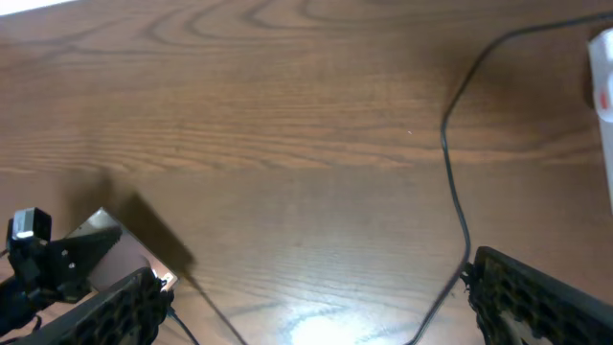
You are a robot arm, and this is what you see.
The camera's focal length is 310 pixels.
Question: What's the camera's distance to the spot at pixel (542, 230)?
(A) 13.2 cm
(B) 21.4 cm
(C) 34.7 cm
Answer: C

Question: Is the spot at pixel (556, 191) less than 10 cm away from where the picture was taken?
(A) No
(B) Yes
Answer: A

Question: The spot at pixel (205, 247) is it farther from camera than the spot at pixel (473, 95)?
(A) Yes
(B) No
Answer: A

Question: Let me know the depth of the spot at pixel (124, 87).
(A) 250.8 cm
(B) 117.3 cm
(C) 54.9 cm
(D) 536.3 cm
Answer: C

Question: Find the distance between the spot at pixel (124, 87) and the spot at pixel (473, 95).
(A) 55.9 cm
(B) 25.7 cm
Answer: A

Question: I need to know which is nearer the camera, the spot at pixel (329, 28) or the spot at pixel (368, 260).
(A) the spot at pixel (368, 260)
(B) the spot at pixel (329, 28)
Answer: A

